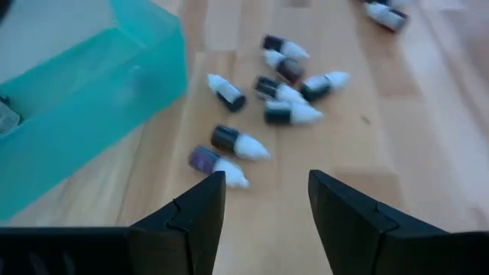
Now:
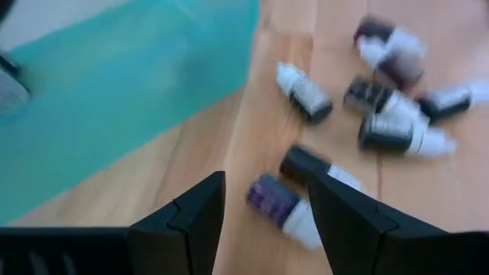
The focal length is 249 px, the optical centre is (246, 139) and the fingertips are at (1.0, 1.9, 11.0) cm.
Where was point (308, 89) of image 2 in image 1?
[227, 89]
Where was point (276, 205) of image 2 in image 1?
[206, 162]
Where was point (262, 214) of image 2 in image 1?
[199, 169]
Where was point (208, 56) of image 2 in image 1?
[155, 76]
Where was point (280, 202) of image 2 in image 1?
[209, 160]
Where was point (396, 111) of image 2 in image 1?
[284, 97]
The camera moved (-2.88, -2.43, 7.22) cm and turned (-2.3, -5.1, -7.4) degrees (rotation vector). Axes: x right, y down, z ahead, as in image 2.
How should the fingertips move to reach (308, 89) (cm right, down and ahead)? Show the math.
Match in image 1: (227, 89)
Lens distortion: small
With the camera's turn undone = (227, 89) rotated by (2.3, 5.1, 7.4) degrees = (256, 78)
Parallax in x = 256 - 308 = -52 px
Pixels from centre = 256 - 246 = 10 px
Depth = (focal length × move right - pixels from centre × move ahead) / parallax = (249 × (-2.88) - 10 × 7.22) / (-52) = (-717.12 - 72.2) / (-52) = -789.32 / (-52) = 15.2 cm
Right of the camera = (x - centre x) × depth / focal length = (308 - 246) × 15.2 / 249 = 3.8 cm
Down from the camera = (y - centre y) × depth / focal length = (89 - 139) × 15.2 / 249 = -3.1 cm
Offset = (right, down, depth) - fingertips = (3.8, -3.1, 15.2) - (1.0, 1.9, 11.0) = (2.8, -5.0, 4.2) cm
Would the fingertips close on that exact spot? no
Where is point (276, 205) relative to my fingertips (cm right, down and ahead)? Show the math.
Match in image 1: (206, 162)
Lens distortion: small
With the camera's turn undone = (206, 162) rotated by (2.3, 5.1, 7.4) degrees = (227, 148)
Parallax in y = 148 - 205 = -57 px
Pixels from centre = 148 - 139 = 9 px
Depth = (focal length × move down - pixels from centre × move ahead) / parallax = (249 × (-2.43) - 9 × 7.22) / (-57) = (-605.07 - 64.98) / (-57) = -670.05 / (-57) = 11.8 cm
Right of the camera = (x - centre x) × depth / focal length = (276 - 246) × 11.8 / 249 = 1.4 cm
Down from the camera = (y - centre y) × depth / focal length = (205 - 139) × 11.8 / 249 = 3.1 cm
Offset = (right, down, depth) - fingertips = (1.4, 3.1, 11.8) - (1.0, 1.9, 11.0) = (0.4, 1.2, 0.8) cm
Would the fingertips close on that exact spot? maybe
